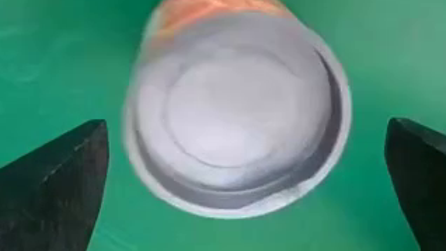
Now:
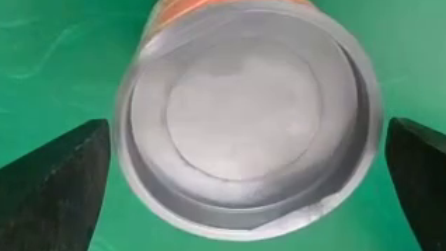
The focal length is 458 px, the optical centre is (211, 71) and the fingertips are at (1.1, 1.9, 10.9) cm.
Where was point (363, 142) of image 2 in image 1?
[337, 132]
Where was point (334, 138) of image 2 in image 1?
[311, 129]
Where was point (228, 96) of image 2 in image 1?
[220, 95]
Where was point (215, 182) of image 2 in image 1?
[208, 169]
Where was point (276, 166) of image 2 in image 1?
[261, 154]
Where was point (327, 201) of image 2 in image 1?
[303, 185]
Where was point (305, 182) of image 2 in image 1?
[285, 169]
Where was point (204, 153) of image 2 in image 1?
[199, 144]
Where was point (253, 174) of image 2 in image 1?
[240, 161]
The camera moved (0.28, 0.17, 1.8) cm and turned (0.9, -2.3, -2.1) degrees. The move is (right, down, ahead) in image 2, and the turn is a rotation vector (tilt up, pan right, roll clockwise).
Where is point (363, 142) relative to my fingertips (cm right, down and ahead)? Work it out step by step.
In image 1: (337, 132)
Lens distortion: small, but there's too little parallax to triangulate reliably
Depth by eye ~ 11.1 cm
Right of the camera = (x - centre x) * depth / focal length = (363 - 211) * 11.1 / 458 = 3.7 cm
Down from the camera = (y - centre y) * depth / focal length = (142 - 71) * 11.1 / 458 = 1.7 cm
Offset = (right, down, depth) - fingertips = (3.7, 1.7, 11.1) - (1.1, 1.9, 10.9) = (2.6, -0.2, 0.2) cm
Would the fingertips close on that exact spot? maybe
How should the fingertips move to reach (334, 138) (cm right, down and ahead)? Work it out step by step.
In image 1: (311, 129)
Lens distortion: small
Without the rotation = (311, 129) rotated by (-0.9, 2.3, 2.1) degrees = (328, 141)
Disparity in x = 328 - 334 = -6 px, too small to triangulate
Depth by eye ~ 11.6 cm
Right of the camera = (x - centre x) * depth / focal length = (334 - 211) * 11.6 / 458 = 3.1 cm
Down from the camera = (y - centre y) * depth / focal length = (138 - 71) * 11.6 / 458 = 1.7 cm
Offset = (right, down, depth) - fingertips = (3.1, 1.7, 11.6) - (1.1, 1.9, 10.9) = (2.0, -0.2, 0.7) cm
Would the fingertips close on that exact spot? maybe
